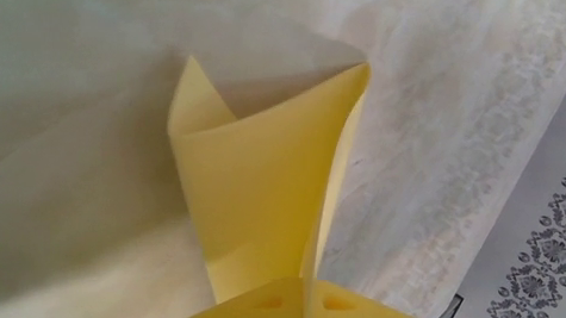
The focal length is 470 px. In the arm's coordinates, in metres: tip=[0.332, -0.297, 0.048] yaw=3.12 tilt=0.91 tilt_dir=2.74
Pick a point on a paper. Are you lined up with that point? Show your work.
Paper: pixel (261, 174)
Going straight down, the gripper lands at: (209, 226)
Gap right in the picture ≈ 0.016 m
Gap up in the picture ≈ 0.005 m
Picture right, in the arm's axes = (cos(yaw), sin(yaw)) = (cos(3.12), sin(3.12)) = (-1.000, 0.022)
Picture up, in the arm's axes = (-sin(yaw), cos(yaw)) = (-0.022, -1.000)
Move = gap right × picture right + gap up × picture up = 0.016 × (-1.000, 0.022) + 0.005 × (-0.022, -1.000) = (-0.016, -0.005) m
Target = tip + move = (0.332, -0.297) + (-0.016, -0.005) = (0.316, -0.302) m
Distance to move = √((-0.016)² + (-0.005)²) = 0.017 m
Lined up (within 0.02 m)? 0.017 < 0.02, so yes
